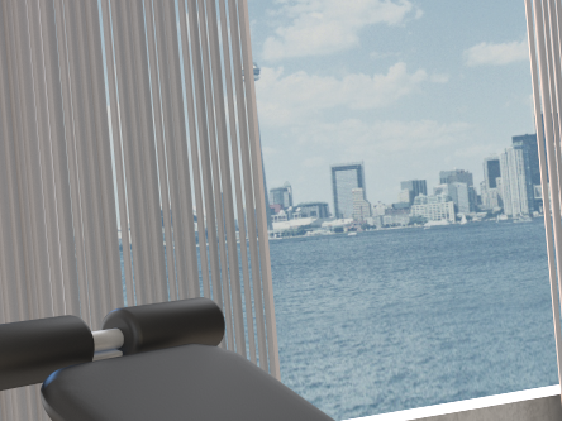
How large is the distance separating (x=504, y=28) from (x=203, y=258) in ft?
98.3

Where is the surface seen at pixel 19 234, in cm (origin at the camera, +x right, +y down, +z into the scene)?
(-66, 6, 296)

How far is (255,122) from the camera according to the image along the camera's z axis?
318 cm

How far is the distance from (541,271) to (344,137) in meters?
6.86

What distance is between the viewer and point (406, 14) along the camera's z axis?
32.3m

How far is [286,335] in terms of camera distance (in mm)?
32798

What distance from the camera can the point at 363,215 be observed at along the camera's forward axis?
32442mm

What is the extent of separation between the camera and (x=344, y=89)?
107ft

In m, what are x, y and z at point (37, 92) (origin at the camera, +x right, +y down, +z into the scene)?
(-0.62, -0.30, 2.98)

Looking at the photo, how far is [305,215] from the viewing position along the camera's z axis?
3277cm

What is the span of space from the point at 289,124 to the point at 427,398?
8905 mm

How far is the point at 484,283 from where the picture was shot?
31779mm

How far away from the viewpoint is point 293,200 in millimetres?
32841

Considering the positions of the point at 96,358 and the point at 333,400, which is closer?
the point at 96,358

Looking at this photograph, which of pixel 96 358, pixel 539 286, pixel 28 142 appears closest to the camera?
pixel 96 358

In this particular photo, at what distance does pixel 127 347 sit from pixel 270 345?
1.58 meters

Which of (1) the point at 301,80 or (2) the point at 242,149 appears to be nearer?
(2) the point at 242,149

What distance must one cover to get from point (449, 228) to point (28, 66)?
29.5 metres

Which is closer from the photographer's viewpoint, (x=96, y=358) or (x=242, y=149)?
(x=96, y=358)

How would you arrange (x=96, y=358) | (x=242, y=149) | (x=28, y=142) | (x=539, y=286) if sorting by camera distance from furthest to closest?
1. (x=539, y=286)
2. (x=242, y=149)
3. (x=28, y=142)
4. (x=96, y=358)

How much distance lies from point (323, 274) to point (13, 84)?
29.8 meters

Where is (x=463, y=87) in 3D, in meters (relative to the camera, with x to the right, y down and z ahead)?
(5.25, -3.54, 31.97)

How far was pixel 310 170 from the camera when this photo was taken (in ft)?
107
